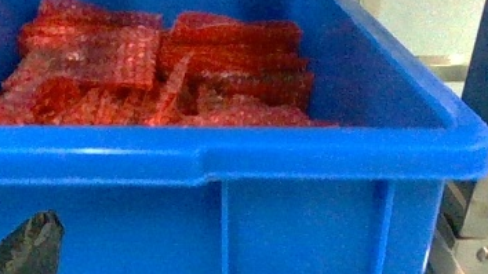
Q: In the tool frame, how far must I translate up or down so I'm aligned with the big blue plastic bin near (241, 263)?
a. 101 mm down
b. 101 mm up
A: a
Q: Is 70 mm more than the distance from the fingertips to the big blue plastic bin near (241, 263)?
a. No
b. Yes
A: a
